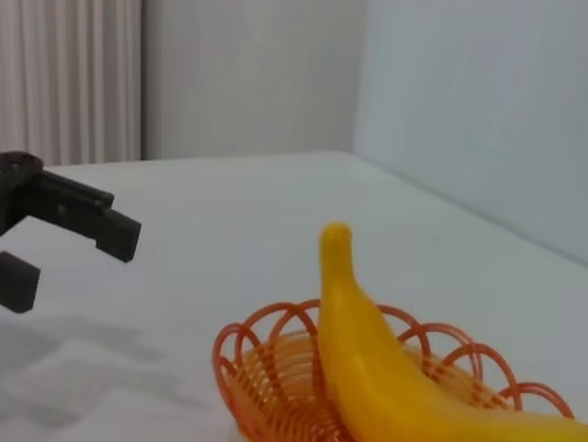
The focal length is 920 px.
Measured from the camera, is pixel 43,369 farther than pixel 582,321? Return a boolean.
=> False
camera to pixel 526,406 distance pls
=> 47.0 centimeters
What's the camera depth reading for pixel 368,357?
=> 34.8 centimeters
Estimate the distance from the camera to pixel 118,92.
=> 174.7 centimeters
Along the viewing direction, how far away is pixel 225,25?
=> 135.1 centimeters
